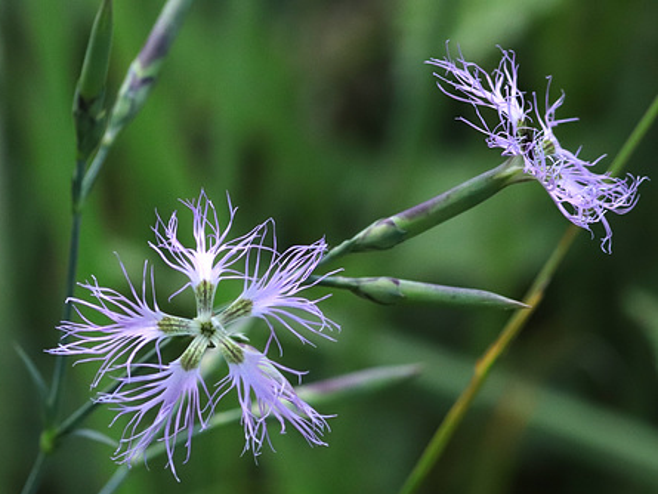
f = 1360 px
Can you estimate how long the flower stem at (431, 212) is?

1.3 inches

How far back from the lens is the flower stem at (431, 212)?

8.3 inches

